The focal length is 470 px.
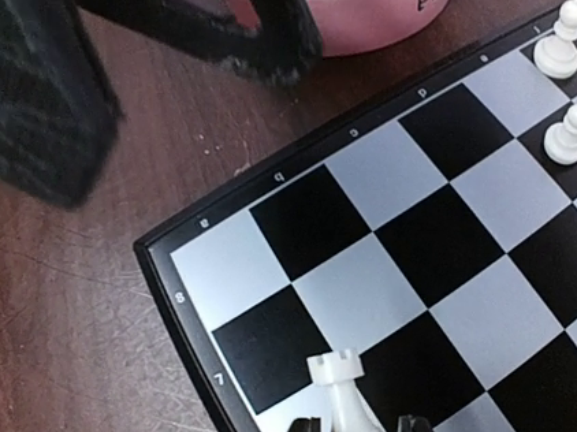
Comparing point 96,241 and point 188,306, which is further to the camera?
point 96,241

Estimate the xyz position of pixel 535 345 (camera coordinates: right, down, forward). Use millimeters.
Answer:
(75, 41, 125)

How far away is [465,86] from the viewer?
0.166 m

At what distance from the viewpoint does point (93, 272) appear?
0.621ft

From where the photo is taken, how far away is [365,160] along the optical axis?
16.3 cm

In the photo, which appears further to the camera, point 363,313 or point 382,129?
point 382,129

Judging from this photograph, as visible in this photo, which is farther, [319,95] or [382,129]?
[319,95]

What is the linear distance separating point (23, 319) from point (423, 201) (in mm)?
180

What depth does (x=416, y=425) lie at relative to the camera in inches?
3.37

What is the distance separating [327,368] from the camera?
0.307 ft

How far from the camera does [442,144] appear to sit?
0.521 feet

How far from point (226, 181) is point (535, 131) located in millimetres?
124

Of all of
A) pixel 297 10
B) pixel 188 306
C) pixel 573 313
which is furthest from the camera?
pixel 188 306

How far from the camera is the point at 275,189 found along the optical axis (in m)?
0.166

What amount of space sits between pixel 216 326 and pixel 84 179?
111mm

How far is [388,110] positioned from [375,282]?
2.61 inches

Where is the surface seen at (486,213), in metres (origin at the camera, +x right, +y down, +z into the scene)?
(0.066, 0.000, 0.145)

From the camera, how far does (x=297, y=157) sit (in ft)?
0.555

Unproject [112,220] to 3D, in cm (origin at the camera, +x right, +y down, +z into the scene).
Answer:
(-7.8, 0.3, 19.7)

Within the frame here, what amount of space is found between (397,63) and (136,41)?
14.7 centimetres

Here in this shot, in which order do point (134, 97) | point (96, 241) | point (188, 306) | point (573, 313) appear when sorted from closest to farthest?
point (573, 313) → point (188, 306) → point (96, 241) → point (134, 97)

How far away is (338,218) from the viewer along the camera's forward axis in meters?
0.157

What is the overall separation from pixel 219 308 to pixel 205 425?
1.76 inches
